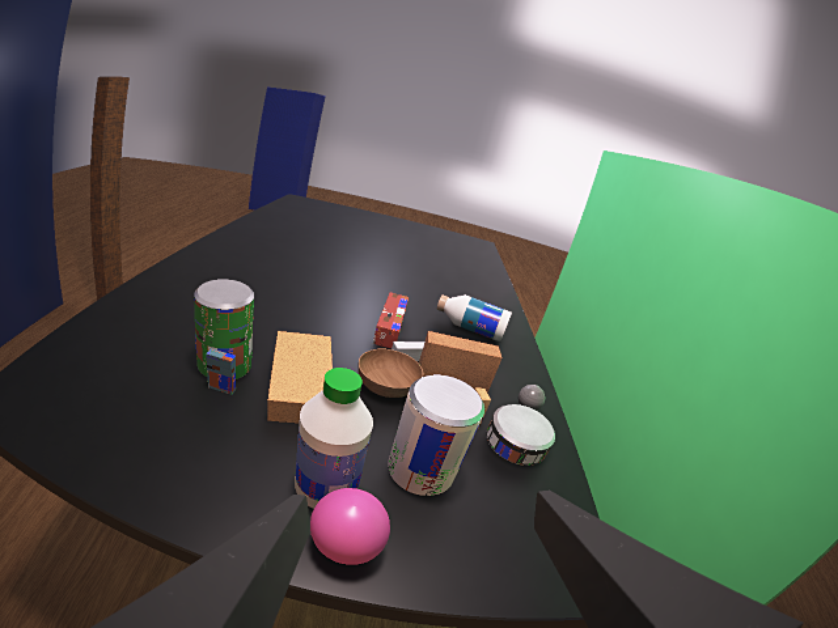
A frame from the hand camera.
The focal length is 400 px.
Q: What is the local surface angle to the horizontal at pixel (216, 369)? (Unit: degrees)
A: 90
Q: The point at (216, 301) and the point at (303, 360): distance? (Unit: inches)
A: 5.3
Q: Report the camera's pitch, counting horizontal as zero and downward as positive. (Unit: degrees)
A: 26
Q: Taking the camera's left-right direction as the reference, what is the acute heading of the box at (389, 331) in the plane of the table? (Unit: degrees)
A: 85
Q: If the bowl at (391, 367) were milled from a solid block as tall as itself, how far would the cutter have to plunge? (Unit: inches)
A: 1.0
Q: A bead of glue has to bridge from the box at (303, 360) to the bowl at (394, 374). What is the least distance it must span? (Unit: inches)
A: 1.4
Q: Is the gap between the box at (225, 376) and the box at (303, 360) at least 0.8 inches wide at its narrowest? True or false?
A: True
